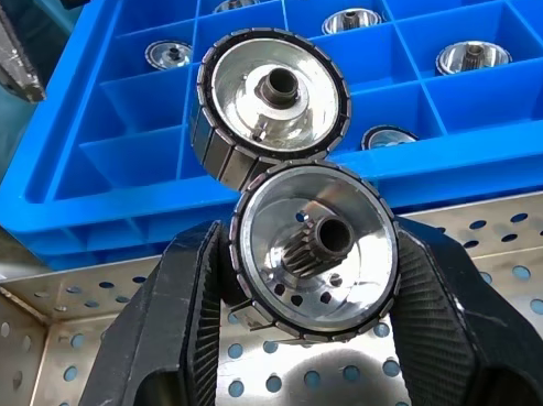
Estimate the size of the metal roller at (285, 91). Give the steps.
Physical span ≈ 3.8 cm
Endpoints: (189, 129), (339, 71)
Span in pixels = √((339 - 189)² + (129 - 71)²) = 161 px
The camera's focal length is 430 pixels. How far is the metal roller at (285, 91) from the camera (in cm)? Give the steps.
Distance from the camera = focal length × physical span / span in pixels = 430 × 3.8 / 161 = 10.1 cm
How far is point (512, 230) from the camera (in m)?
0.161
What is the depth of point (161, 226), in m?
0.160
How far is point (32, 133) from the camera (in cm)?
20.8
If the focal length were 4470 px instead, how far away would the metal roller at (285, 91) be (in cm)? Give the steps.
Distance from the camera = focal length × physical span / span in pixels = 4470 × 3.8 / 161 = 105.5 cm
